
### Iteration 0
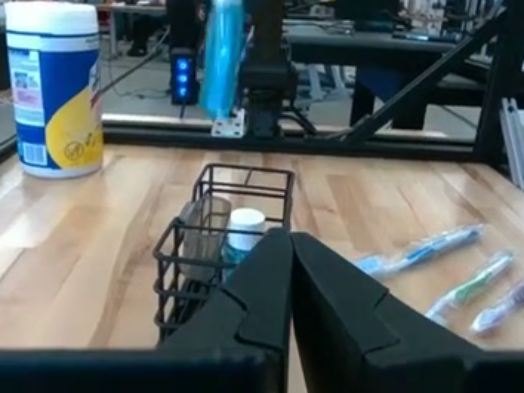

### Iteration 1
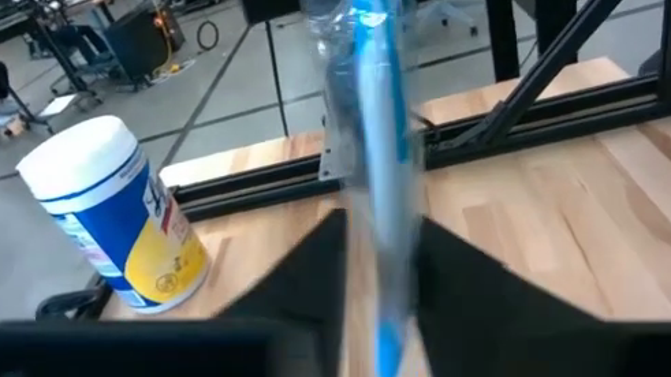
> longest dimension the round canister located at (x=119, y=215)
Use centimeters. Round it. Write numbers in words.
Twenty-three centimetres
